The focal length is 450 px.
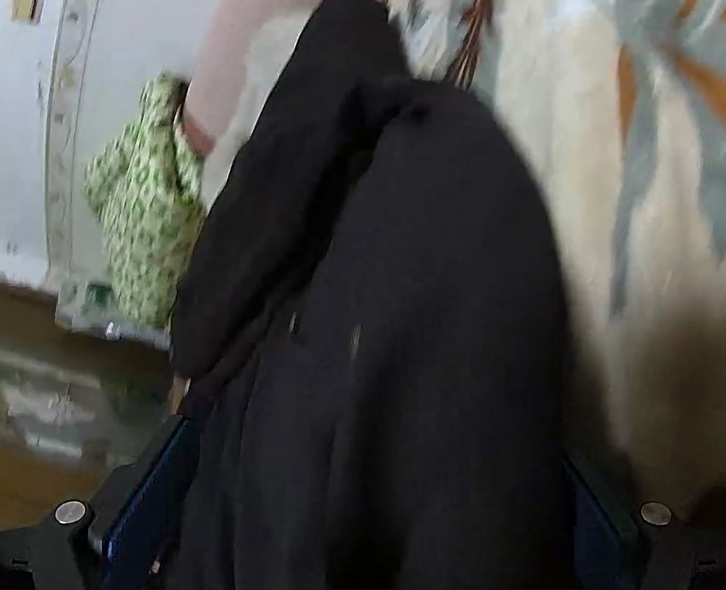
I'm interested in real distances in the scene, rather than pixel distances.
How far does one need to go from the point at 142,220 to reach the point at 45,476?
90.5cm

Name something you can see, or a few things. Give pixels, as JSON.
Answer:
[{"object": "jacket", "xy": [389, 305]}]

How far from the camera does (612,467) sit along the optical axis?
0.098 meters

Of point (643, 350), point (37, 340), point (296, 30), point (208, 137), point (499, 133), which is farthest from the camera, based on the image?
point (37, 340)

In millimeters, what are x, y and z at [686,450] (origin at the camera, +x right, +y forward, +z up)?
(77, 80, -37)

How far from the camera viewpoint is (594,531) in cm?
7.4

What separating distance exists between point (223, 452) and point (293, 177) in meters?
0.223

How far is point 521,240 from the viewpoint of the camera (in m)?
0.131

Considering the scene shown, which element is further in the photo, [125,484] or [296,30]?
[296,30]

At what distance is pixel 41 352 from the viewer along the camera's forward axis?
120.6 cm

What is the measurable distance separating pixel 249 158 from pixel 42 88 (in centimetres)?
100.2

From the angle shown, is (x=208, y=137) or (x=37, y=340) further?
(x=37, y=340)

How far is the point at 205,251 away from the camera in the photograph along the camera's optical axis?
0.409m

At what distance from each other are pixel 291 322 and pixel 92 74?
994 mm

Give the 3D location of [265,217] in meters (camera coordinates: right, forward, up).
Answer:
(-0.070, 0.311, 0.056)

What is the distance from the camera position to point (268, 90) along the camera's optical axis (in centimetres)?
43.8

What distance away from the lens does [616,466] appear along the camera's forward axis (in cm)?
9.8

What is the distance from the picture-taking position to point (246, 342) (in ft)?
1.274
